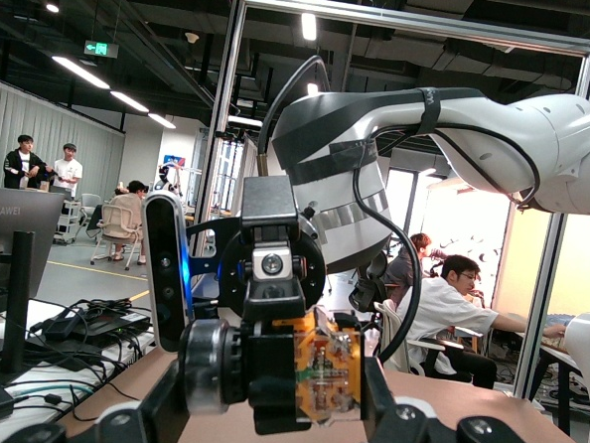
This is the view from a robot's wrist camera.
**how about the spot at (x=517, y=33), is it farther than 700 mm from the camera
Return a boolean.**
true

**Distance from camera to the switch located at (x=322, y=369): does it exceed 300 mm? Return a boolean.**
false

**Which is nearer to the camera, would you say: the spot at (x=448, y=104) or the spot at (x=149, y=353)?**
spot at (x=448, y=104)

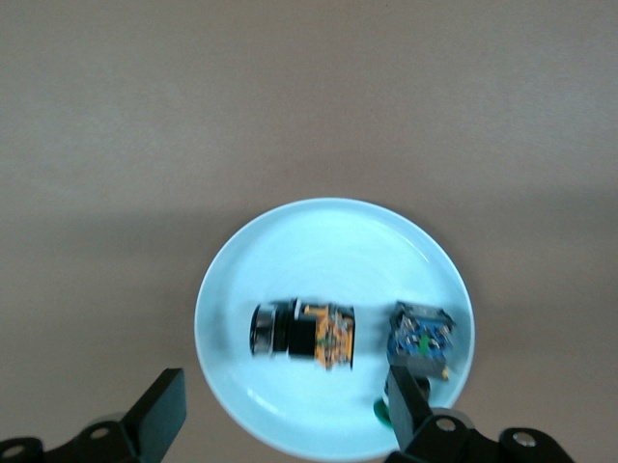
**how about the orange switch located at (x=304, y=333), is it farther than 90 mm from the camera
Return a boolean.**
true

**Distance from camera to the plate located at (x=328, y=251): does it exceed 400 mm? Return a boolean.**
false

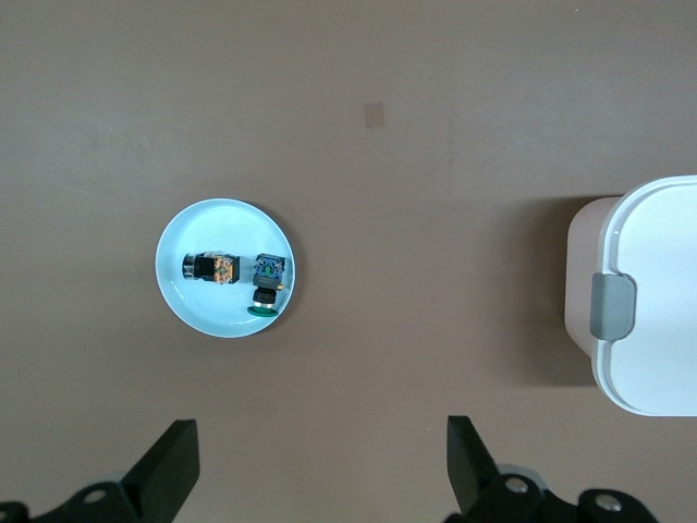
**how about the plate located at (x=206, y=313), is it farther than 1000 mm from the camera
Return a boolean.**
false

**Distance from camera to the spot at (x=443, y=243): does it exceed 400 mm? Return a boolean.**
true

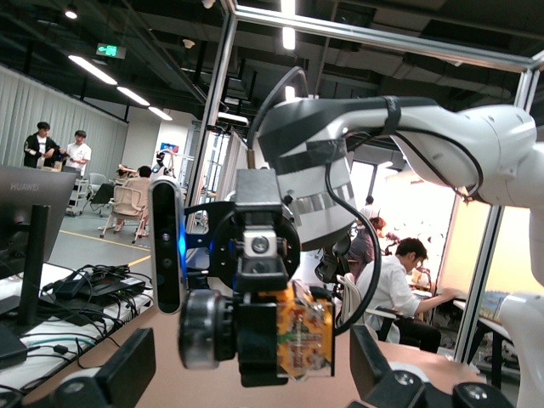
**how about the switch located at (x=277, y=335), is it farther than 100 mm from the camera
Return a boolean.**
true

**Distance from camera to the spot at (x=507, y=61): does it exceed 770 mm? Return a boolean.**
true

